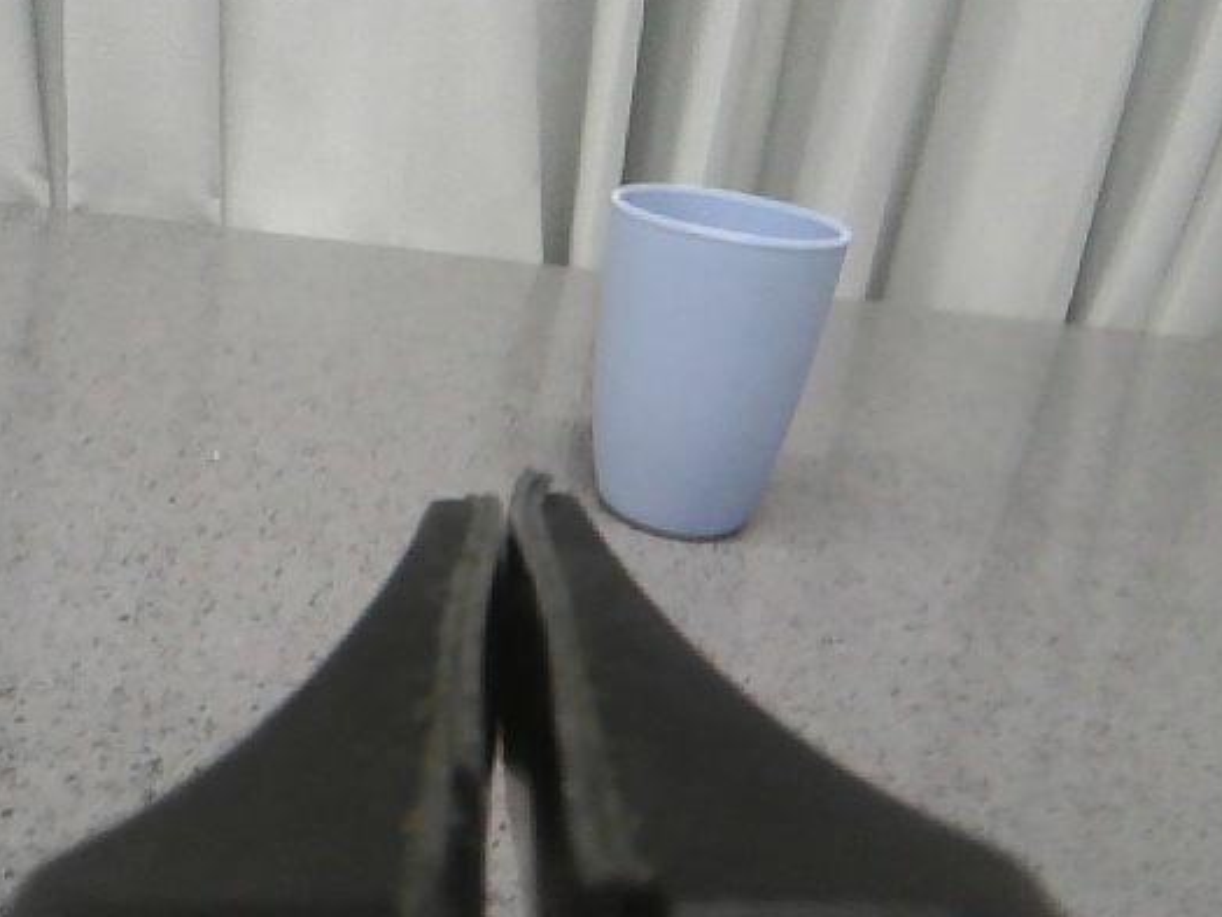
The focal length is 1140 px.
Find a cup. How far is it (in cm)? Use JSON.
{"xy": [719, 276], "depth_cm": 34.3}
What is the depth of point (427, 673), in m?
0.082
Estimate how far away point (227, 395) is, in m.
0.440
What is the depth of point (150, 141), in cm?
64.6
